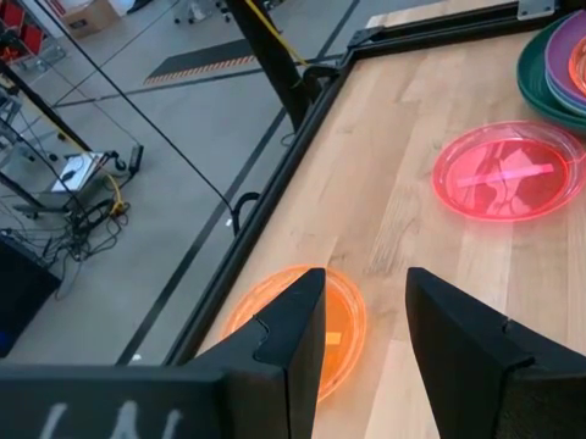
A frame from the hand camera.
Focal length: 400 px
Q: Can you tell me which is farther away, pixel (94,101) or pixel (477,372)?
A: pixel (94,101)
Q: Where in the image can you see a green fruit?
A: can't see any green fruit
